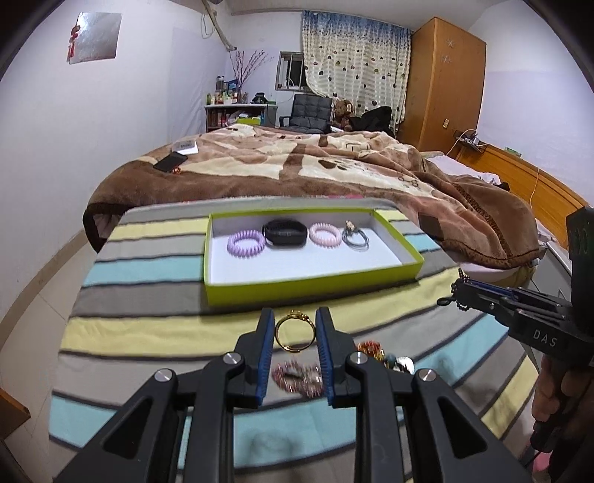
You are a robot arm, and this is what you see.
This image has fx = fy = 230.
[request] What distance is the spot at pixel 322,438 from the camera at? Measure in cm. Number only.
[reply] 13.2
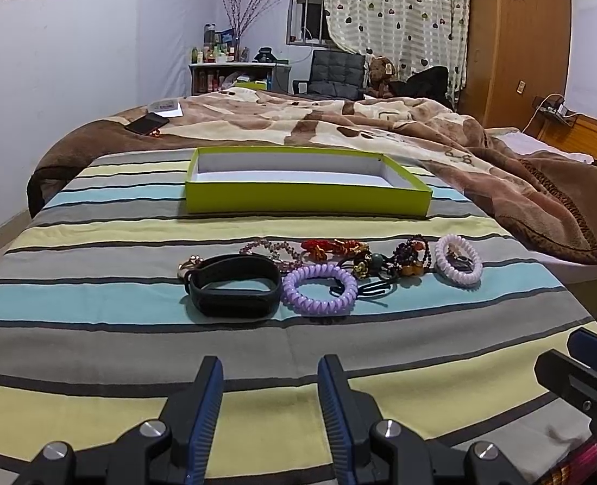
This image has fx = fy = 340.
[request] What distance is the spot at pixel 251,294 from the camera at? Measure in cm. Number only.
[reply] 20.5
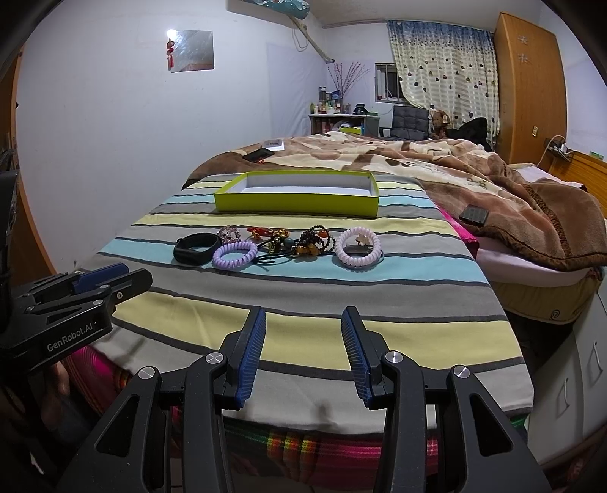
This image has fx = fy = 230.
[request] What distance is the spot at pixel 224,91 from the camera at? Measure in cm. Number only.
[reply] 150.5
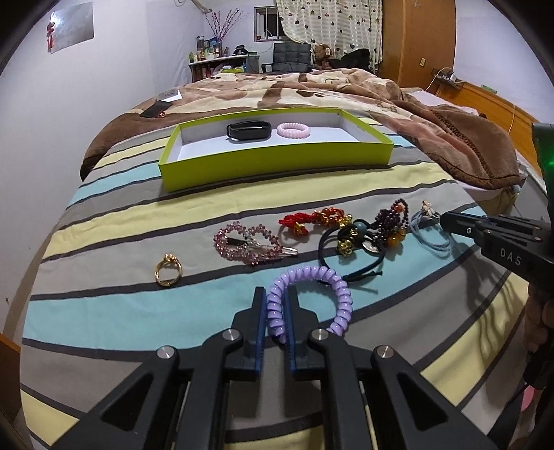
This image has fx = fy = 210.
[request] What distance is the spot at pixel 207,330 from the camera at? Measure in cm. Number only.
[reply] 11.3
